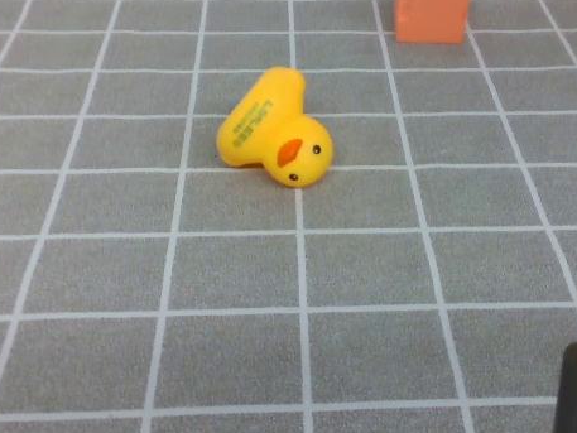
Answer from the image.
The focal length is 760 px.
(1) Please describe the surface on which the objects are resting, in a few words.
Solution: Grey surface with a white grid
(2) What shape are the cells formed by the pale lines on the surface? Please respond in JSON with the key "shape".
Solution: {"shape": "square"}
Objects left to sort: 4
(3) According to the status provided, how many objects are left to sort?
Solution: There are 4 objects left to sort.
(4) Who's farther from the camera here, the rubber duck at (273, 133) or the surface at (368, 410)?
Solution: rubber duck at (273, 133)
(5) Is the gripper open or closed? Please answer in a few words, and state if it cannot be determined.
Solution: It cannot be determined
